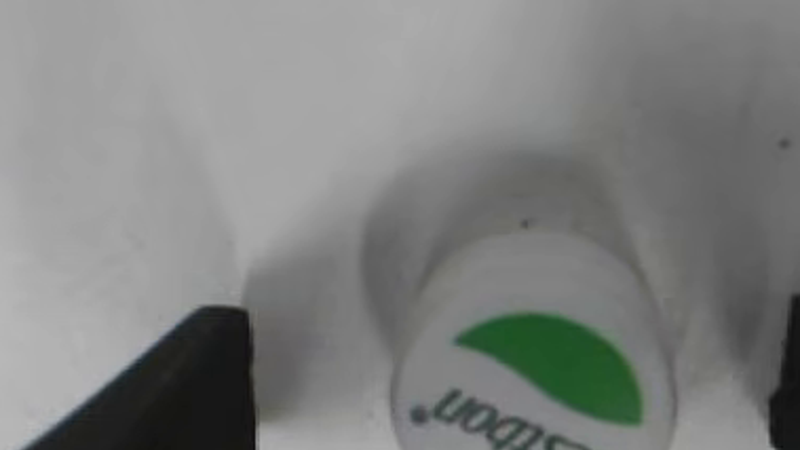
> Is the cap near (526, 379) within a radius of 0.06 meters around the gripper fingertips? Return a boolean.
true
